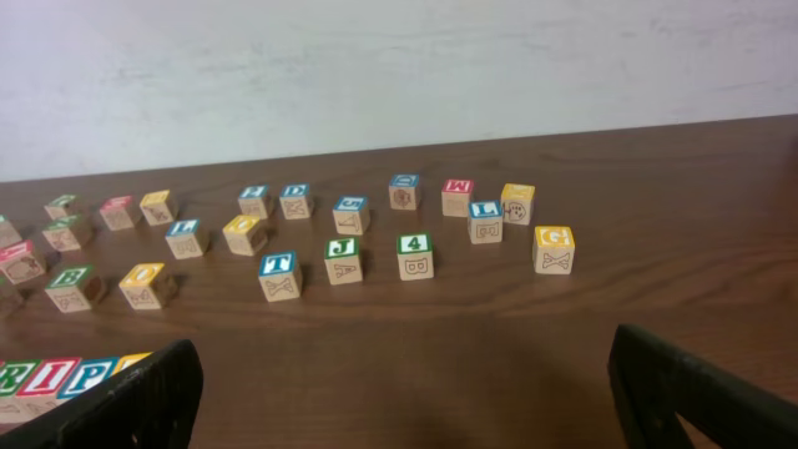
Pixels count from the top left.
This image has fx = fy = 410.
### What's the actual width across the small wooden cube located at (x=555, y=245)?
The real width of the small wooden cube located at (x=555, y=245) is roughly 1.3 in.

### Report the depth value at the small wooden cube located at (x=555, y=245).
The picture puts the small wooden cube located at (x=555, y=245) at a depth of 13.3 in.

